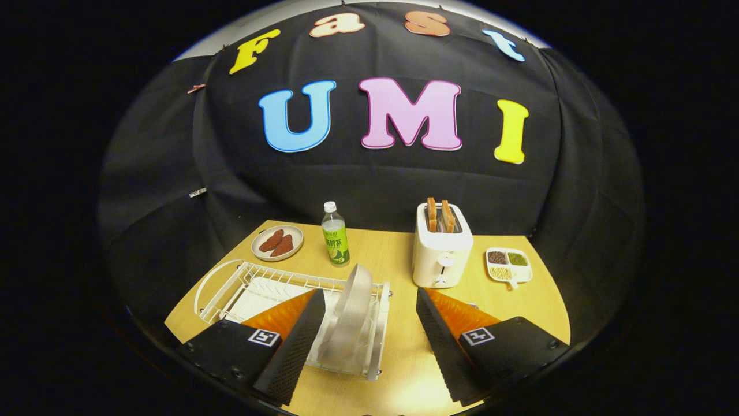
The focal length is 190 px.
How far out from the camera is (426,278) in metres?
0.396

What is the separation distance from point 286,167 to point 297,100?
0.294m

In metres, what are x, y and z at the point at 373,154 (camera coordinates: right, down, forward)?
(-0.003, -0.235, 0.602)

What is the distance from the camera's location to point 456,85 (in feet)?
1.439

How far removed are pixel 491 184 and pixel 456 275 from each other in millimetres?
466

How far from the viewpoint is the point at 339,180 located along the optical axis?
0.660 m

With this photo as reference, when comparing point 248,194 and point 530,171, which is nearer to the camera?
point 530,171

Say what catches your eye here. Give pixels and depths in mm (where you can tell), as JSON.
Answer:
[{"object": "white toaster", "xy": [441, 248], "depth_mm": 348}, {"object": "pale grey plate", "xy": [351, 312]}, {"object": "white wire dish rack", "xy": [254, 283]}, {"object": "green-labelled bottle", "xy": [335, 236], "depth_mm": 449}]

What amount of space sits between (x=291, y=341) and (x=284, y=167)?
0.706 m

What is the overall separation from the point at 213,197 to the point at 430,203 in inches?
37.41

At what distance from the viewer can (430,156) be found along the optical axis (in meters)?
0.592

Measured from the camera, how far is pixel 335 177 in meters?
0.653

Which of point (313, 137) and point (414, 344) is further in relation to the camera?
point (313, 137)

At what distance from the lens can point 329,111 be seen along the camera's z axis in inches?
20.66

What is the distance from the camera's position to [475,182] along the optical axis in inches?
24.80

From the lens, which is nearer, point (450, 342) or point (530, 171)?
point (450, 342)

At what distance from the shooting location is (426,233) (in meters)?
0.386

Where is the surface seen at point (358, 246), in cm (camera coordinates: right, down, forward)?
(-5.1, 11.3, 60.1)
